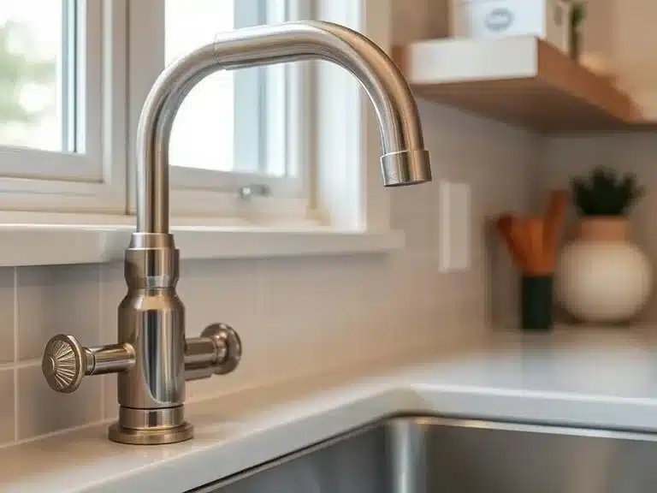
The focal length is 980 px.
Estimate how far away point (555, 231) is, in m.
1.82
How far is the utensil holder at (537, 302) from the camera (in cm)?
178.2
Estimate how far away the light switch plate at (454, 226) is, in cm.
163.8
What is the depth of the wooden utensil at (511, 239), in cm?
177.9
